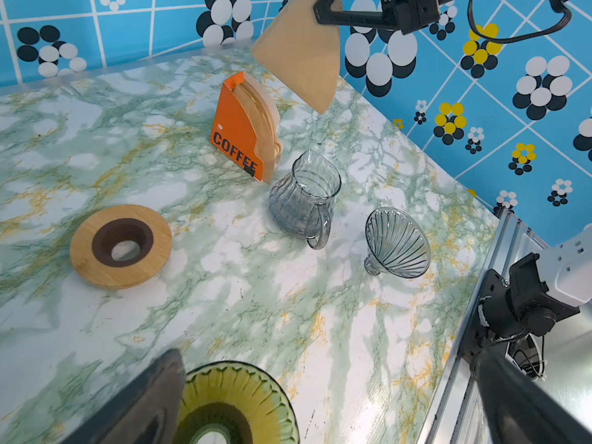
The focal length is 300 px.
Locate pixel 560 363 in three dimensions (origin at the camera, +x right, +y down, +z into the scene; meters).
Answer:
(0.474, 0.237, 0.513)

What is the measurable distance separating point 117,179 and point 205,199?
0.118 metres

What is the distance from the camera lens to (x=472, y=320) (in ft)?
1.626

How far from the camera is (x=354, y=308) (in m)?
0.456

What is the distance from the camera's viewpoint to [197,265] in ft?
1.391

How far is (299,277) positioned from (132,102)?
0.389 meters

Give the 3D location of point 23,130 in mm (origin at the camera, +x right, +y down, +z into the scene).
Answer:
(-367, -119, 444)

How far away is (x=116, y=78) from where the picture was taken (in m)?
0.535

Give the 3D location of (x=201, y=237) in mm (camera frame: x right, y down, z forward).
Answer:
(-128, 17, 443)

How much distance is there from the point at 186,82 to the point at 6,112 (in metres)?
0.255

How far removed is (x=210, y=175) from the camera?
496mm

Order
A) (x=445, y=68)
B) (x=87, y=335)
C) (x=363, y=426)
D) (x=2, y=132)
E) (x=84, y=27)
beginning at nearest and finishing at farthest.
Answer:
(x=87, y=335), (x=363, y=426), (x=2, y=132), (x=84, y=27), (x=445, y=68)

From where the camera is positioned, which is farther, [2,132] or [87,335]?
[2,132]

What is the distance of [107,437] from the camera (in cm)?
7.4

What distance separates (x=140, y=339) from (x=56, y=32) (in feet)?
1.497

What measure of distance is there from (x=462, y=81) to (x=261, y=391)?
69.6 centimetres

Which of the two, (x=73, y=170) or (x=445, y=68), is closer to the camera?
(x=73, y=170)

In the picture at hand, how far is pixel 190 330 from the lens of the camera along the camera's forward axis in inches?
15.15

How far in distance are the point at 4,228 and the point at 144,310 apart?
0.178 metres

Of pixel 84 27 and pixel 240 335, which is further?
pixel 84 27

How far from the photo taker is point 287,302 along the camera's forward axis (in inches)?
17.05

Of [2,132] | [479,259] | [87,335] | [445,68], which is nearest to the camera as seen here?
[87,335]

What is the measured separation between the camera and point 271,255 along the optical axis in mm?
460
